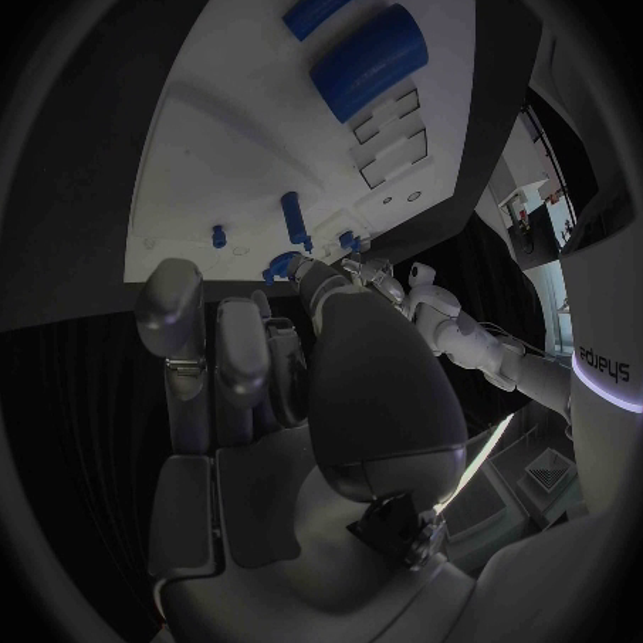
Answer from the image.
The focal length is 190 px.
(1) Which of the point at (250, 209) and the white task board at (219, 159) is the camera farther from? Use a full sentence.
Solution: Between the point at (250, 209) and the white task board at (219, 159), the greater distance from the camera belongs to the point at (250, 209).
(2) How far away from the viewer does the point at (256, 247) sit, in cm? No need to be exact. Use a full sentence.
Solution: Seen from the camera, the point at (256, 247) lies at a depth of 25 centimetres.
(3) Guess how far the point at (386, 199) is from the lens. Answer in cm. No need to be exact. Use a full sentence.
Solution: The estimated depth of the point at (386, 199) from the camera is 24 centimetres.
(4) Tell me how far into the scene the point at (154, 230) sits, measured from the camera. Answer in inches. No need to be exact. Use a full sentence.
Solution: Along the camera's viewing axis, the point at (154, 230) is 4 inches out.
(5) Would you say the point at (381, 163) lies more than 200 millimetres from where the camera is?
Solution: No
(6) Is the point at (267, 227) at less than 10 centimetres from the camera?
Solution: No
